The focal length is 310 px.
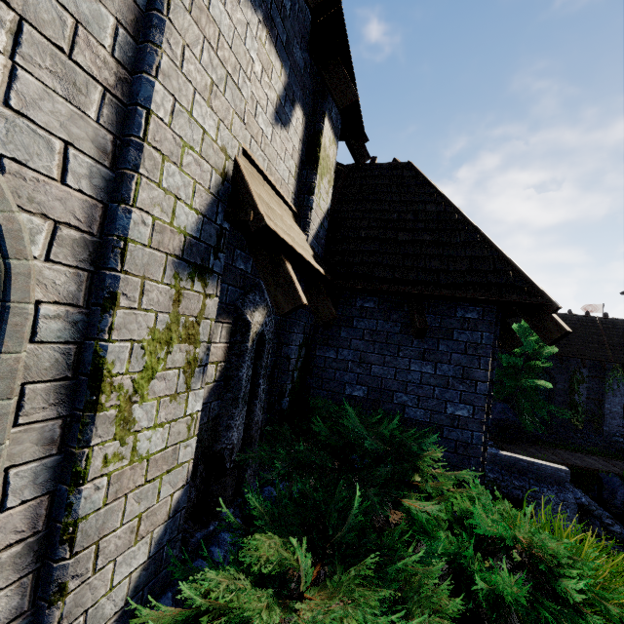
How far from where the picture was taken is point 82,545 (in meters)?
1.65

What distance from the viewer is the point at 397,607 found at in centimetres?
210

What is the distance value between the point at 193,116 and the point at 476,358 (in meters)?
4.70

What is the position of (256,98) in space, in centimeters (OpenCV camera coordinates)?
(-56, -218, 319)

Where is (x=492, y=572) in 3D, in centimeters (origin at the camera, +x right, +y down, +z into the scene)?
(174, 251, 300)

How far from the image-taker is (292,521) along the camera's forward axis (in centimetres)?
243

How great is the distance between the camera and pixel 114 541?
6.05 feet

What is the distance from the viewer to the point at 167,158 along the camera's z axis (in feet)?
6.24

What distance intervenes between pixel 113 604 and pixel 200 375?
1.43 m

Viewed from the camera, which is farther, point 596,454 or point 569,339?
point 569,339

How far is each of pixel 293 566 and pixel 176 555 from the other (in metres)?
1.00

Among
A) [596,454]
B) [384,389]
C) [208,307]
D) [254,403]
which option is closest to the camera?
[208,307]

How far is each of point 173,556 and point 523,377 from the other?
74.6ft

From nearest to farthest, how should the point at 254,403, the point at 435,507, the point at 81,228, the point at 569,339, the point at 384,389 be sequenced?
the point at 81,228 → the point at 435,507 → the point at 254,403 → the point at 384,389 → the point at 569,339

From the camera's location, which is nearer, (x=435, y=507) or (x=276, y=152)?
(x=435, y=507)

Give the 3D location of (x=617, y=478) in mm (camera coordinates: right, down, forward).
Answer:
(15422, 8388, 15742)

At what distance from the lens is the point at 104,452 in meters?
1.72

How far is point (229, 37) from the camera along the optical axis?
7.68ft

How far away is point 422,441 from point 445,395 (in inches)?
64.5

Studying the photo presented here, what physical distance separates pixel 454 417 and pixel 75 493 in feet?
15.4

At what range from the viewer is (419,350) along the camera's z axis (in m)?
5.00

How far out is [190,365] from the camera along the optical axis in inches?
91.7

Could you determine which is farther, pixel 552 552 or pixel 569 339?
pixel 569 339
